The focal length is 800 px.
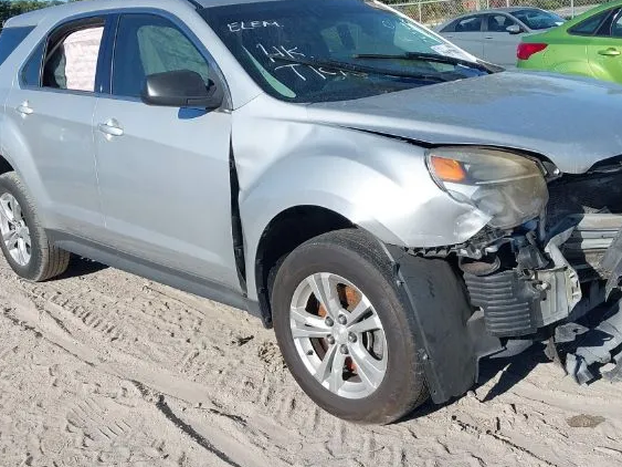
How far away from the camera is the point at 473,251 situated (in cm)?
302

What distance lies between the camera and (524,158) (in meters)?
3.12

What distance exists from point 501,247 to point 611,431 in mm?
930

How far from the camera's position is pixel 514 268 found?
309 centimetres

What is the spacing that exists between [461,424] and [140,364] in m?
1.88

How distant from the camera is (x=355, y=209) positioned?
318 centimetres

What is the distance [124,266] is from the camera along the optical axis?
4.75m

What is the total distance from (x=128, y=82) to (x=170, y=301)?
60.9 inches

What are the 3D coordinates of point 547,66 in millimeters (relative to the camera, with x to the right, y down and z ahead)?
(2608, -1833, 8642)

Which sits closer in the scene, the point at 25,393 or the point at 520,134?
the point at 520,134

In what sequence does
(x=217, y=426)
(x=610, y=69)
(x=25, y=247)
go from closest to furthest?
1. (x=217, y=426)
2. (x=25, y=247)
3. (x=610, y=69)

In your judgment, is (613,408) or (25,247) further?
(25,247)

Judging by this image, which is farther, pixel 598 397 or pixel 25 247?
pixel 25 247

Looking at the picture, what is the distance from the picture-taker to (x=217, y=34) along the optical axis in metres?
4.01

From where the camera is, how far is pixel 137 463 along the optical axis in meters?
3.49

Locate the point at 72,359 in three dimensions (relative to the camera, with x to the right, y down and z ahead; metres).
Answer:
(-1.36, 0.71, 4.63)

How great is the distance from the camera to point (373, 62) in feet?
13.7

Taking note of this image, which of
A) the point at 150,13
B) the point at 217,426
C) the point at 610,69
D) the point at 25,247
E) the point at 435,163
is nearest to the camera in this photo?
the point at 435,163

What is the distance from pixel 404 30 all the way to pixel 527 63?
4.66 metres

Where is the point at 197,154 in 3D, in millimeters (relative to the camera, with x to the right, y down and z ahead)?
(-563, -392, 3955)

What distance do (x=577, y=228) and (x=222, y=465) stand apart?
1787 millimetres

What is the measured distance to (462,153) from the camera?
10.2ft

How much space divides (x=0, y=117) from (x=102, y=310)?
153 centimetres
